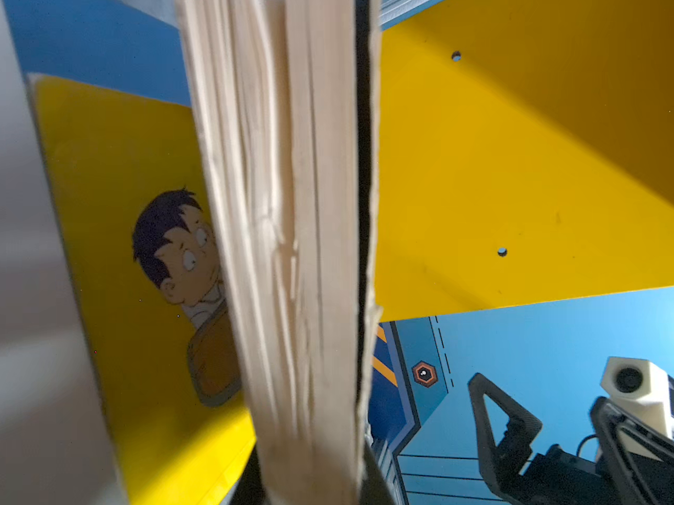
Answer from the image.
From where the camera stands, is pixel x=624, y=23 or pixel x=133, y=193 closer?
pixel x=133, y=193
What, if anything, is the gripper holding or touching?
The gripper appears to be holding a thick stack of cream-coloured pages that looks like a book.
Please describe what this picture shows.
The picture shows a close view of the page edges of what appears to be a book, with yellow panels, a cartoon drawing of a dark-haired boy, a blue patterned wall and some black and white equipment behind it.
If you stretched a string from the point at x=125, y=225 straight to pixel x=624, y=23, how long would it be?
Around 276mm.
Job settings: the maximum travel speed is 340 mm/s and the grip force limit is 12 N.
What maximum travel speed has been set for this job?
The maximum travel speed is set to 340 mm/s.
Which object lies further away from the lens, the point at x=125, y=225 or pixel x=362, y=482?
The point at x=125, y=225 is further away.
Quick one: depth of pixel x=384, y=405?
Pixel x=384, y=405 sits about 719mm away.
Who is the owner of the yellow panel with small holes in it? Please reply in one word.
Unknown
